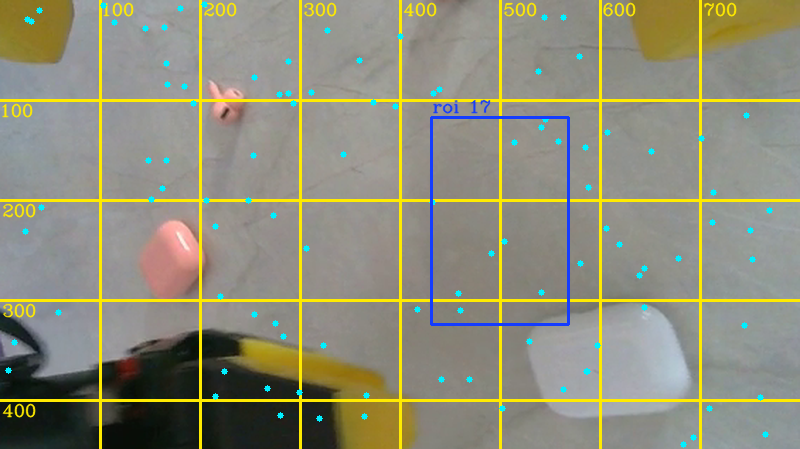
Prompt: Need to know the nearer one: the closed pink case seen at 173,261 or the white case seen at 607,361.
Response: the white case

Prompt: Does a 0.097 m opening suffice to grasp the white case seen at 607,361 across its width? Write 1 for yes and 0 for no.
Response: 1

